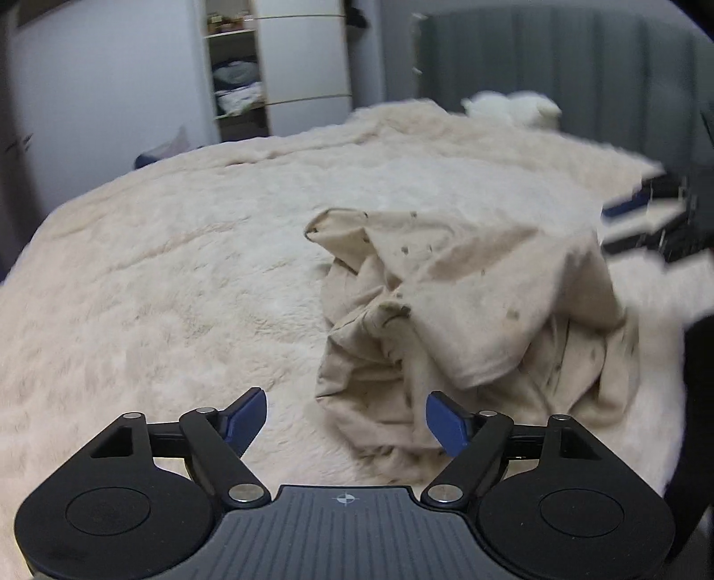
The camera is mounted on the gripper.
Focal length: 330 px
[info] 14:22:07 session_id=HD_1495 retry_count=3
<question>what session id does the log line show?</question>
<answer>the session id is HD_1495.</answer>
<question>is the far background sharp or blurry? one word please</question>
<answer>blurry</answer>
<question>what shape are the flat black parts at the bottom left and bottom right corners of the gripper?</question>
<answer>rounded, like discs</answer>
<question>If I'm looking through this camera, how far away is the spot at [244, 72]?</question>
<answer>Approximately 184.2 cm.</answer>
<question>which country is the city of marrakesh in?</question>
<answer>marrakesh is in morocco.</answer>
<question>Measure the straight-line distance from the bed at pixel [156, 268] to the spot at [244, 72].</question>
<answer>Approximately 217.7 cm.</answer>
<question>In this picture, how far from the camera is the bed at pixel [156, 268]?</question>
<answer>Approximately 50.5 cm.</answer>
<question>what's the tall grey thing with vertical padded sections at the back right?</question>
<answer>it looks like the padded headboard of a bed.</answer>
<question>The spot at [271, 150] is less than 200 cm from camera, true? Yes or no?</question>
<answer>Yes.</answer>
